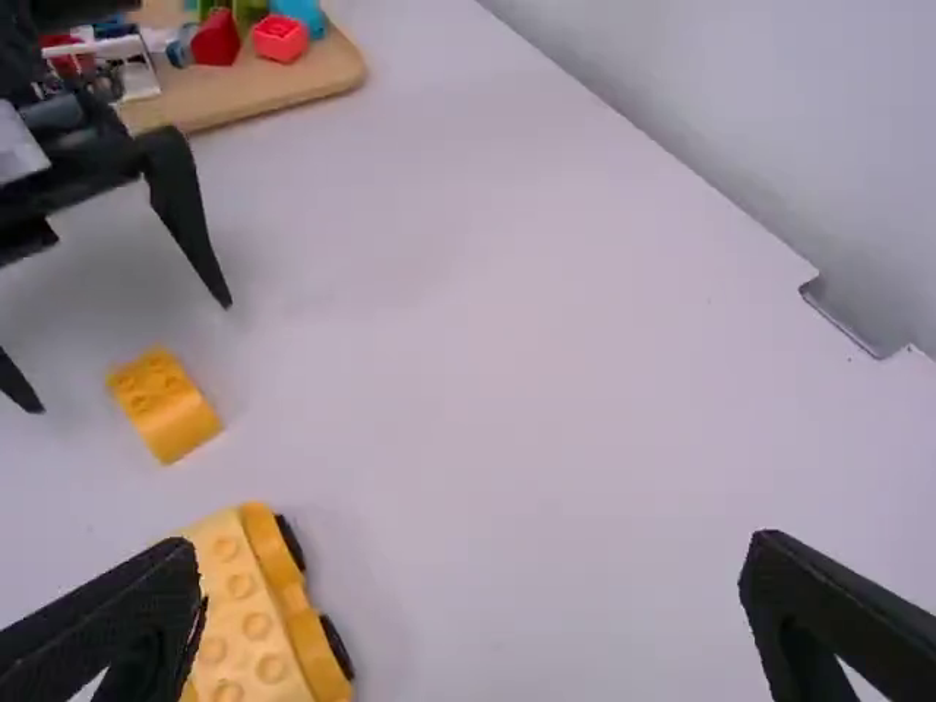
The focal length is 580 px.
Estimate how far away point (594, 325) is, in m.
0.343
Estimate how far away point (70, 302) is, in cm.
33.2
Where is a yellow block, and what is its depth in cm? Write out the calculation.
Location: (154, 391)
Edge pixels: (135, 361), (193, 447)
Apparent size = √((193 − 135)² + (447 − 361)²) = 104 px
True size ≈ 5.4 cm
Depth = focal length × true size / apparent size = 580 × 5.4 / 104 = 30.1 cm
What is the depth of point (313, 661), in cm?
20.8
